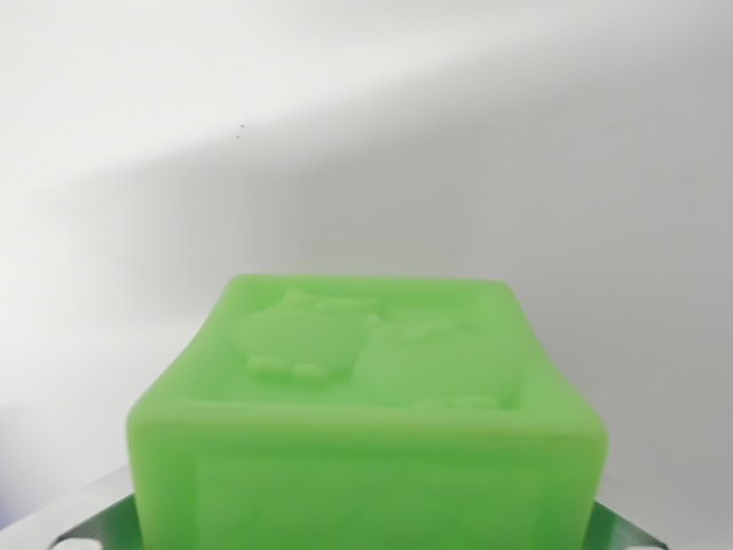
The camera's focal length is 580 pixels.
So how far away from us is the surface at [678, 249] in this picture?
Around 5.7 in.
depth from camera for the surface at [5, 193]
Around 5.6 in.
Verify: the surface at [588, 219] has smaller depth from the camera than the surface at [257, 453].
Nope.
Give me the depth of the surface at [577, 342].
Around 6.0 in.
